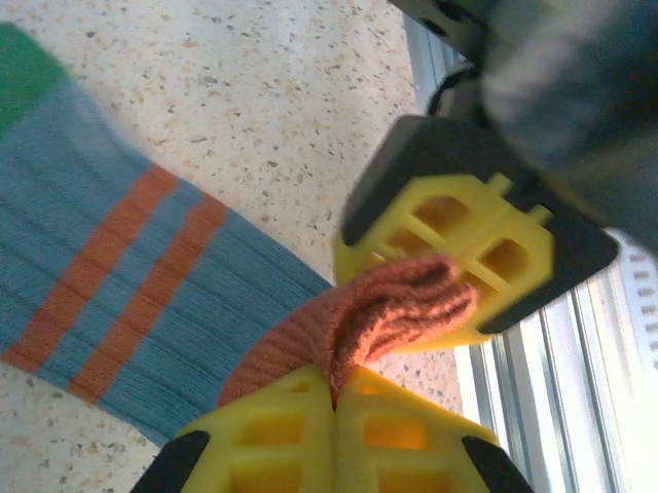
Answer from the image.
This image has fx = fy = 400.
Operator: Is it the metal rail at pixel (576, 340) or the surface at (601, 253) that's closer to the camera?
Robot: the surface at (601, 253)
Operator: Is it the surface at (567, 418) or the surface at (327, 446) that's closer to the camera?
Robot: the surface at (327, 446)
Operator: Is it the surface at (513, 430) or the surface at (614, 252) that's closer to the camera?
Robot: the surface at (614, 252)
Operator: Is it the surface at (477, 146) or the surface at (118, 47) that's closer to the camera?
Robot: the surface at (477, 146)
Operator: Not the pixel distance, the real one: how far is the surface at (513, 430) from the metal rail at pixel (576, 340) (cm)?
Robot: Roughly 6.2 cm.
Operator: Judging from the image, how far is the surface at (118, 47) from the surface at (327, 446) (cm)?
Robot: Roughly 15.7 cm.
